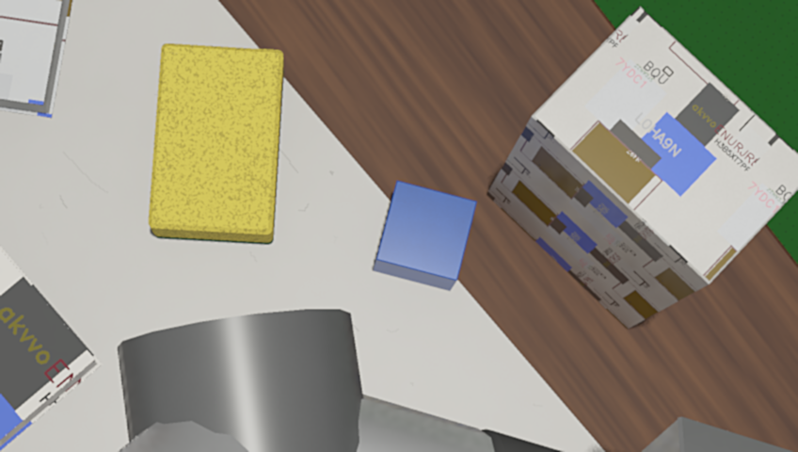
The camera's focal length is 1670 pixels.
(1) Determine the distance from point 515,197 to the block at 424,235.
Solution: 0.046 meters
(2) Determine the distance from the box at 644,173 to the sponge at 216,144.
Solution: 0.224 meters
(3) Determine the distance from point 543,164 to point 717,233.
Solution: 0.084 meters
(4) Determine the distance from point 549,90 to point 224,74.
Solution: 0.163 meters
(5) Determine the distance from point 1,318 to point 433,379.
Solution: 0.205 meters
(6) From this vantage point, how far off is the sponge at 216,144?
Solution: 0.783 meters
